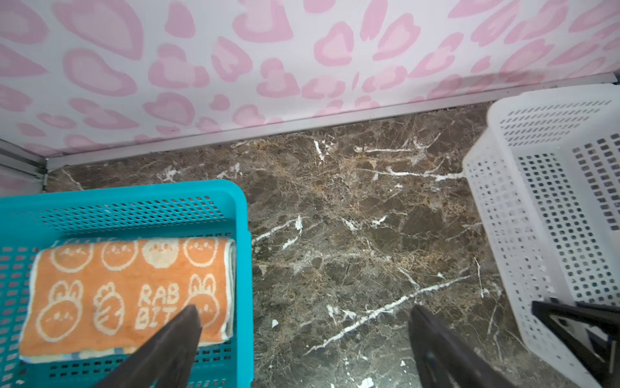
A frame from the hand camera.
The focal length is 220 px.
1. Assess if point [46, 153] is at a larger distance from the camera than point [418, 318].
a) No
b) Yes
b) Yes
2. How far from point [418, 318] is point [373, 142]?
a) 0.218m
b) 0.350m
b) 0.350m
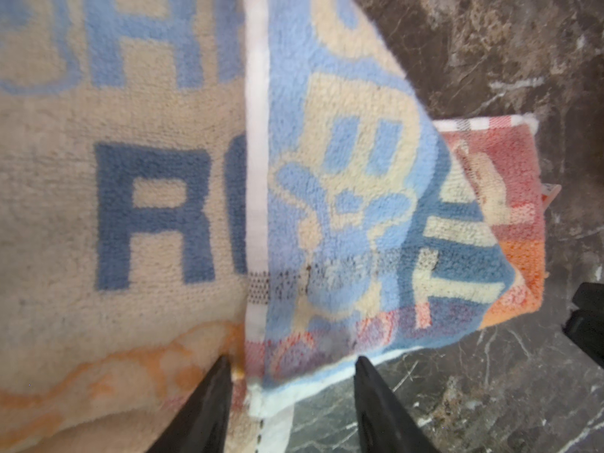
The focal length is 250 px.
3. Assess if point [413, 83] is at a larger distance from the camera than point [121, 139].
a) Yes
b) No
a) Yes
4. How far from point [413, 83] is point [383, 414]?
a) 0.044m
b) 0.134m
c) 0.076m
b) 0.134m
